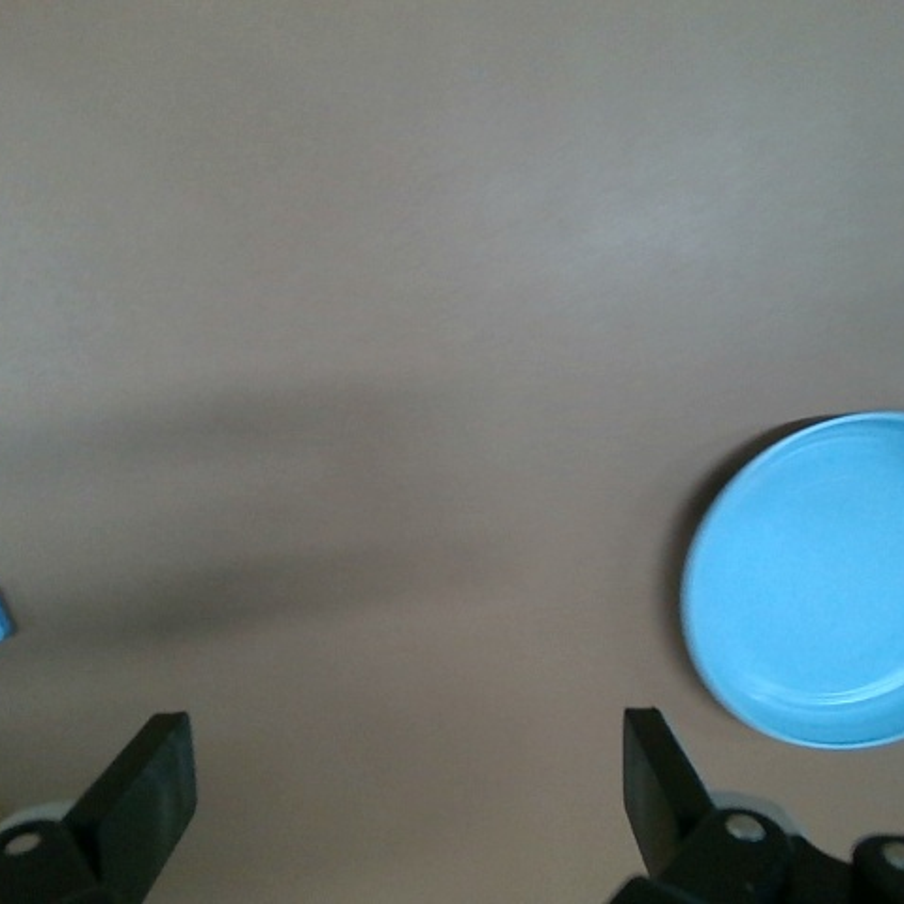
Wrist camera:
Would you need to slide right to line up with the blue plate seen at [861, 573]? yes
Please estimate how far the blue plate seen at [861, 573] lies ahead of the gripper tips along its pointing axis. approximately 251 mm
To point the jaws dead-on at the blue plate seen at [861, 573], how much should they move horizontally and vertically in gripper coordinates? right: 247 mm; down: 39 mm
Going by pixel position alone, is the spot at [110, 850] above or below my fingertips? below
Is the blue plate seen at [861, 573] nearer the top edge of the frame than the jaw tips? yes
